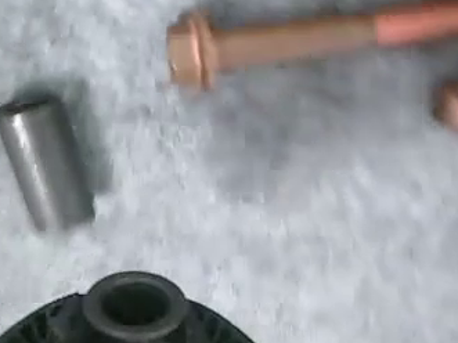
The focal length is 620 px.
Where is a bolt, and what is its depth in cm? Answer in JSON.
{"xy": [204, 51], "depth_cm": 14.1}
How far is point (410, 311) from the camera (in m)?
0.20
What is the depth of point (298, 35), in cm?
14.5
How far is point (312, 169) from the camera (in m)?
0.17
